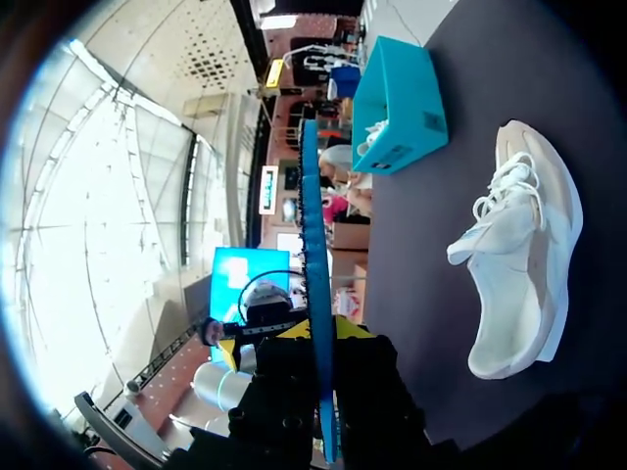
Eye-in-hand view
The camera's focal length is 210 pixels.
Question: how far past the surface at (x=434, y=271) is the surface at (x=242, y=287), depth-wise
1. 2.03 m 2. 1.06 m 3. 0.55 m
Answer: 2. 1.06 m

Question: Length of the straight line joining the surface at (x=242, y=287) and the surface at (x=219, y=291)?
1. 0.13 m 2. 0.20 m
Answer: 2. 0.20 m

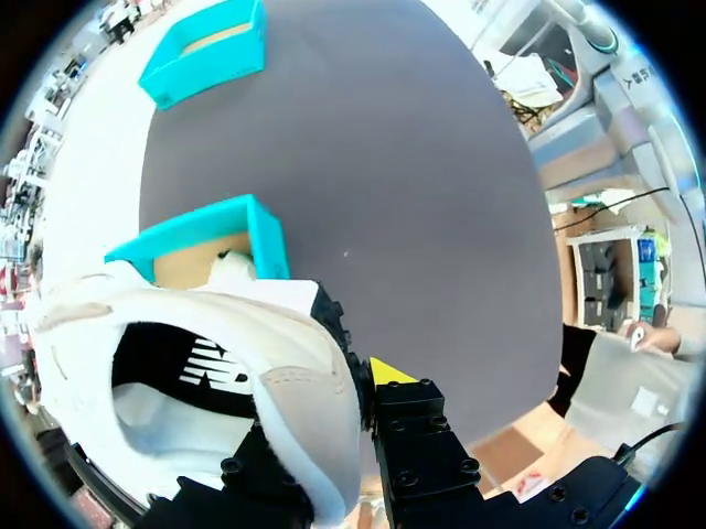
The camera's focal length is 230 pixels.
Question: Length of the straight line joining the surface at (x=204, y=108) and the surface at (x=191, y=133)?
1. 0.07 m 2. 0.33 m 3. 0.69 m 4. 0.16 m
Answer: 1. 0.07 m

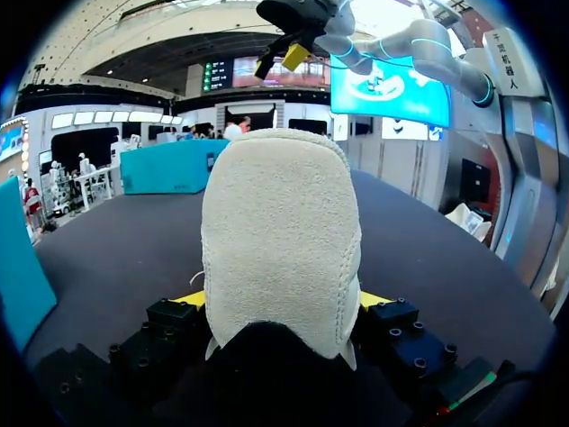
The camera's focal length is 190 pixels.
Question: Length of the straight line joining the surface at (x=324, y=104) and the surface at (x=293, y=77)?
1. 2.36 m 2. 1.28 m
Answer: 2. 1.28 m

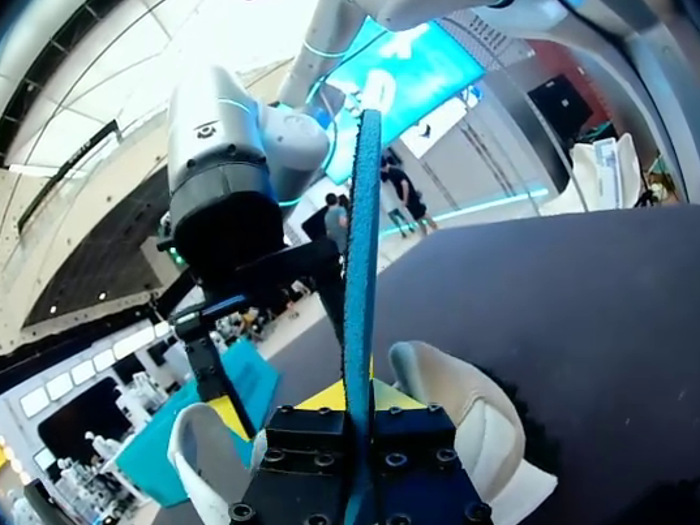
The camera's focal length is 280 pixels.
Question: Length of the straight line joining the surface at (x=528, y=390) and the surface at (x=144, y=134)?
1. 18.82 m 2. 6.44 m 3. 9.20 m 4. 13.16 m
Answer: 2. 6.44 m

